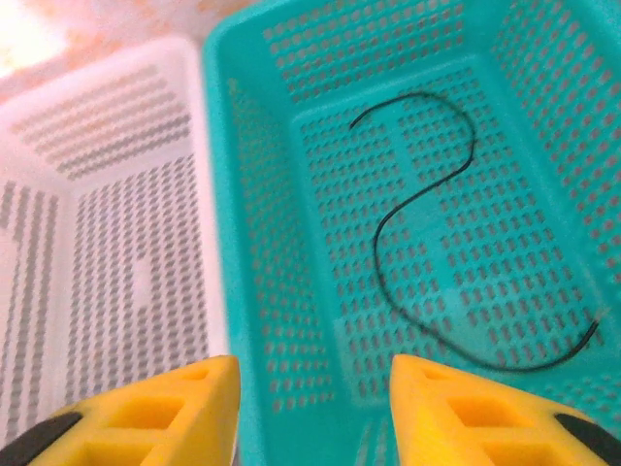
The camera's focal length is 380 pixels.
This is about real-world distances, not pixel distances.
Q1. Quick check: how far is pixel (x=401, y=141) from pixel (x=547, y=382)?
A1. 21.6 cm

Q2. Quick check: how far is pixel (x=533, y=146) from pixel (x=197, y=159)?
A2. 25.8 cm

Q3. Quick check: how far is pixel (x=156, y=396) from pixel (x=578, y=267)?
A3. 29.0 cm

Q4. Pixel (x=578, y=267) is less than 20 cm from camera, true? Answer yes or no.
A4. no

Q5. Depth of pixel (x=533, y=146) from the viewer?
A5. 29.8 cm

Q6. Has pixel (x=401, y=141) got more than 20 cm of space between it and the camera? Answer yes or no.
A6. yes

